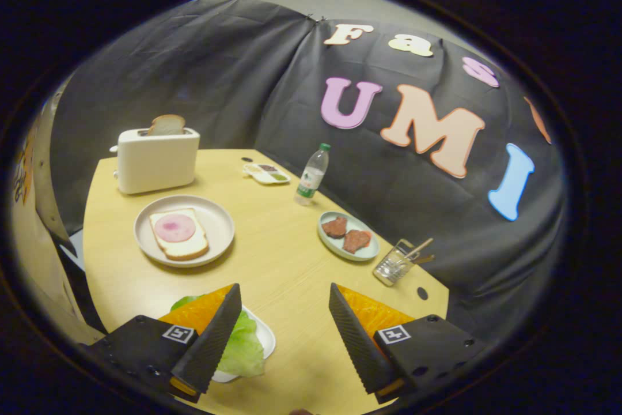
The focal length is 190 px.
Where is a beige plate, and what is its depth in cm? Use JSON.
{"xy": [213, 216], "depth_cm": 40.8}
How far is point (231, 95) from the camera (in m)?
0.76
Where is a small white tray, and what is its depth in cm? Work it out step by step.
Location: (265, 173)
Endpoints: (243, 171), (290, 177)
Size in the image = sqrt((290 - 243)**2 + (177 - 171)**2) = 47 px
Physical size ~ 18.2 cm
Depth = focal length * physical size / size in the image = 190 * 18.2 / 47 = 73.6 cm
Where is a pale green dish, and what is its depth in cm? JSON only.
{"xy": [363, 252], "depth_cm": 50.2}
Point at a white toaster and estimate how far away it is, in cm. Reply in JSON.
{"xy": [156, 160], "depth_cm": 34.3}
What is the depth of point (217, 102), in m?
0.75
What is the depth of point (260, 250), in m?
0.40
